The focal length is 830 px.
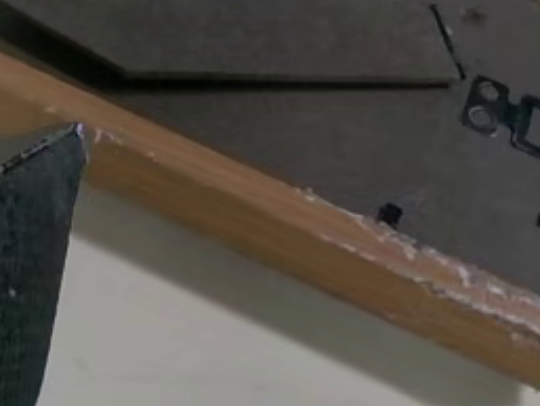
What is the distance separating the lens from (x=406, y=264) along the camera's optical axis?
0.565 feet

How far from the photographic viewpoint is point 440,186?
0.611 feet

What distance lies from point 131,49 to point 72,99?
0.058 feet

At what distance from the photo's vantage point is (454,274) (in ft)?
0.569

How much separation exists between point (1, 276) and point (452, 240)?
0.119 meters

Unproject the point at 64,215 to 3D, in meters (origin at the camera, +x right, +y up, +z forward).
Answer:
(-0.023, -0.001, 0.094)

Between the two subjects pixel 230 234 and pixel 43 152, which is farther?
pixel 230 234

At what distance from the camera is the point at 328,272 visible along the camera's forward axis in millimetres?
178

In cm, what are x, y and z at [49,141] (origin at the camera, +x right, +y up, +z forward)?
(-2.4, 0.7, 9.0)

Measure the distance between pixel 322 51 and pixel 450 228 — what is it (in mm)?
54

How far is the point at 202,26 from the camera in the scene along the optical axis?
19.5 centimetres

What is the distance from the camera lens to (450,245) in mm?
177

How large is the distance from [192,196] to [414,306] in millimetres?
52

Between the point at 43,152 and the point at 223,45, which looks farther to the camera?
the point at 223,45

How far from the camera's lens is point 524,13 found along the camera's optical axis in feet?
0.749

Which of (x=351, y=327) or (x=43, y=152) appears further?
(x=351, y=327)

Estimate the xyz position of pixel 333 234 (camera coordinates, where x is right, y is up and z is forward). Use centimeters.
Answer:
(1.3, -0.6, 17.2)

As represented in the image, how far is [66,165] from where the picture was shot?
0.310ft

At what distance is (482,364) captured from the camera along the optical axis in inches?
7.13

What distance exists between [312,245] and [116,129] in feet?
0.155

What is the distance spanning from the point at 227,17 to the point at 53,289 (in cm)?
12.2
